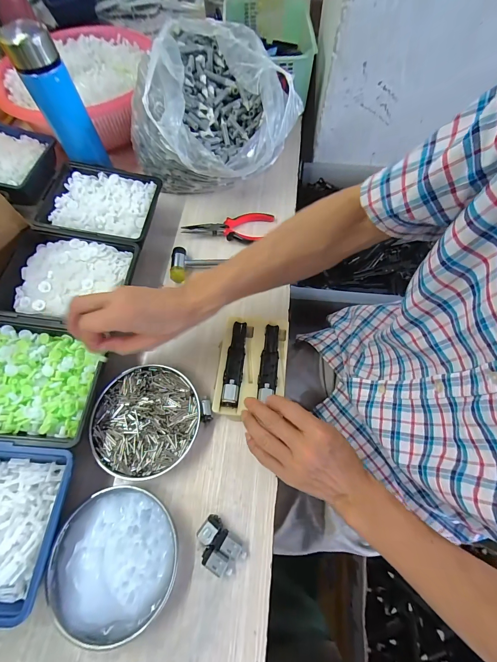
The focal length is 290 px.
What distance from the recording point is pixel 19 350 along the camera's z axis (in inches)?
13.75

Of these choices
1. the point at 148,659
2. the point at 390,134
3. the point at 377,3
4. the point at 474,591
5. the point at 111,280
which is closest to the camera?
the point at 474,591

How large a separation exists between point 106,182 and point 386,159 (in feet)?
1.990

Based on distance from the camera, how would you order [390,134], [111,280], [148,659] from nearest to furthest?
1. [148,659]
2. [111,280]
3. [390,134]

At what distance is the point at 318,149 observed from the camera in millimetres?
655

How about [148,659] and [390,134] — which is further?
[390,134]

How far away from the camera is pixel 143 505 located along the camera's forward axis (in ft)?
1.048

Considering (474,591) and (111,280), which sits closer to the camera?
(474,591)

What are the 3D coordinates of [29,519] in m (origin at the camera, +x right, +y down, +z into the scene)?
(-0.228, 0.196, 0.296)

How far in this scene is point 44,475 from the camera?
1.032 feet

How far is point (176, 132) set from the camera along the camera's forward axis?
403 millimetres

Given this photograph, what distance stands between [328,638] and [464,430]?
829mm

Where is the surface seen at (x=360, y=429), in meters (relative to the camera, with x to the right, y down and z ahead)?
(0.168, 0.147, 0.425)

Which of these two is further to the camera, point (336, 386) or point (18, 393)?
point (336, 386)

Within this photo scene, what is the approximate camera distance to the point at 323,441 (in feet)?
0.975

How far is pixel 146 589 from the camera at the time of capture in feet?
0.948

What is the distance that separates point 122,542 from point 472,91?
2.917 feet

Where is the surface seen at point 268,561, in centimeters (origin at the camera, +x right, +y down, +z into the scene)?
(2.2, 25.2, 31.2)

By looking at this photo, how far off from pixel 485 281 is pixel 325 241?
15.3 cm

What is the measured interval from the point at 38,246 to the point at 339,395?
513mm

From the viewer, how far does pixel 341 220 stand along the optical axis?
31.7cm

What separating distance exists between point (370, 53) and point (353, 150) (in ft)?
0.537

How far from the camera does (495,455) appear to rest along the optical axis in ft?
0.816
